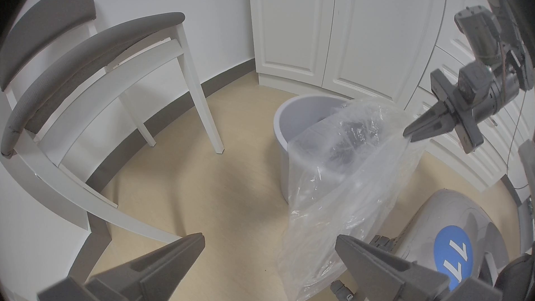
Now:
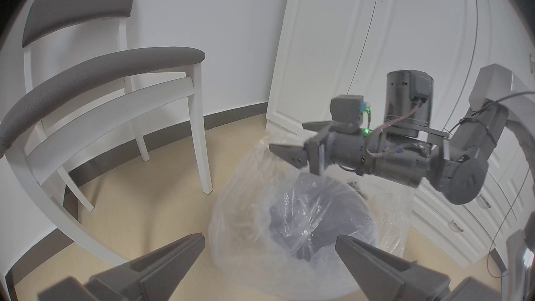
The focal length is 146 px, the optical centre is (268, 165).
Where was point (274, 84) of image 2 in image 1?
[256, 36]
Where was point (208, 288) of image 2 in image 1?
[244, 236]
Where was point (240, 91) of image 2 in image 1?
[223, 53]
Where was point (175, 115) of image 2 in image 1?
[168, 93]
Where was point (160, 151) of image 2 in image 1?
[164, 132]
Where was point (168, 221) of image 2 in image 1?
[191, 188]
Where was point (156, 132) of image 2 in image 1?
[154, 116]
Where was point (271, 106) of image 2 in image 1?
[258, 59]
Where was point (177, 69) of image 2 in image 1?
[159, 37]
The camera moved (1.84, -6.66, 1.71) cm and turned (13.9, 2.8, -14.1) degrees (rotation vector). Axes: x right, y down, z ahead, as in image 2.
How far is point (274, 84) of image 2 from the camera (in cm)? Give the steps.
Same point in image 1: (256, 36)
Lens distortion: too large to triangulate
Depth by eye ≈ 72.3 cm
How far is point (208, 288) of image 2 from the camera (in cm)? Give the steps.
Same point in image 1: (244, 236)
Lens distortion: too large to triangulate
Depth by eye ≈ 28.1 cm
